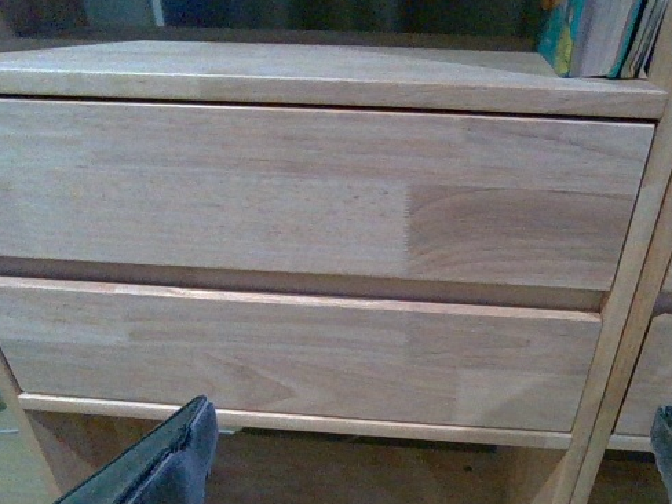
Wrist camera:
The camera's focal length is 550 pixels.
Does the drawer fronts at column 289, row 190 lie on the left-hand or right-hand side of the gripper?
Left.
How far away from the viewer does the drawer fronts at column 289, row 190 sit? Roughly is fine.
Around 40 cm.
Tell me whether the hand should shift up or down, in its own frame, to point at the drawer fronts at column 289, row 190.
Down.
